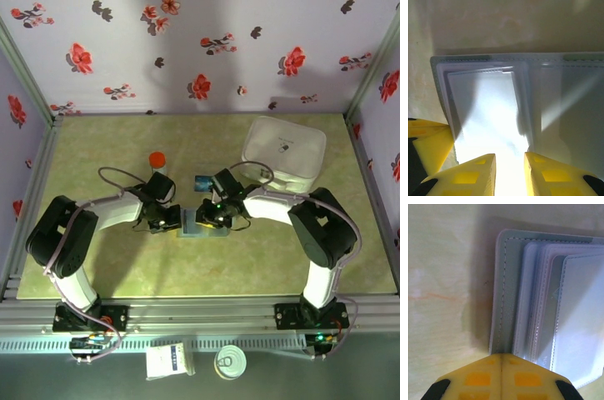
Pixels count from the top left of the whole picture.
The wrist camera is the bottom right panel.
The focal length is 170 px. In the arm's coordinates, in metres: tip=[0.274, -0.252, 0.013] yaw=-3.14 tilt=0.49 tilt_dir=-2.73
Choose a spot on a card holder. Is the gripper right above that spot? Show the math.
Card holder: pixel (534, 295)
Where the gripper would land: (501, 351)
Error right in the picture ≈ 0.014 m
Error up in the picture ≈ 0.034 m
Picture right, in the arm's axes = (cos(yaw), sin(yaw)) = (cos(-3.14), sin(-3.14)) = (-1.000, -0.002)
Picture up, in the arm's axes = (-sin(yaw), cos(yaw)) = (0.002, -1.000)
Move = error right × picture right + error up × picture up = 0.014 × (-1.000, -0.002) + 0.034 × (0.002, -1.000) = (-0.014, -0.034) m
Target = tip + move = (0.274, -0.252) + (-0.014, -0.034) = (0.260, -0.286) m
Distance to move = √((-0.014)² + (-0.034)²) = 0.037 m
Lined up (within 0.02 m)? 0.037 ≥ 0.02, so no
